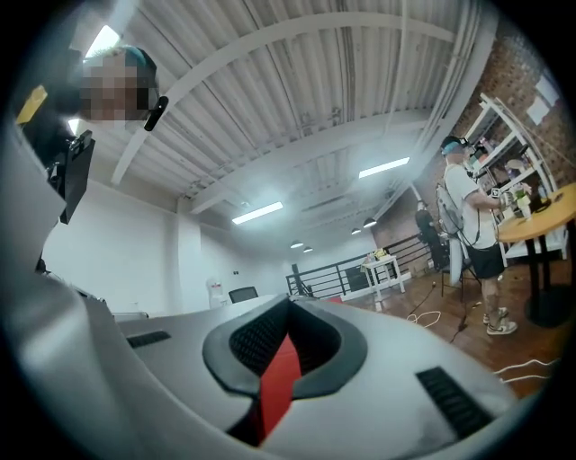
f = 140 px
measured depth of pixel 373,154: 2556 millimetres.
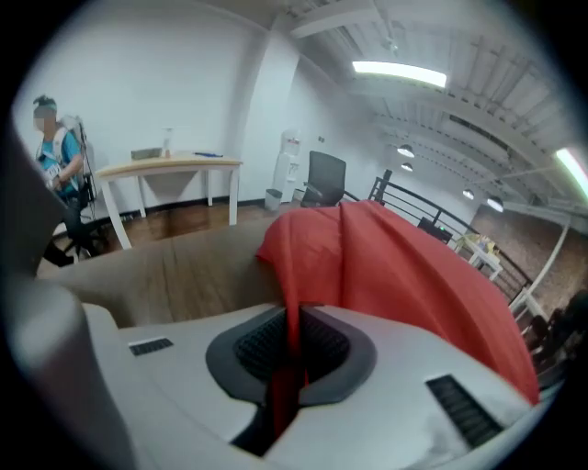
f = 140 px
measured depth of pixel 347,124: 2971 millimetres.
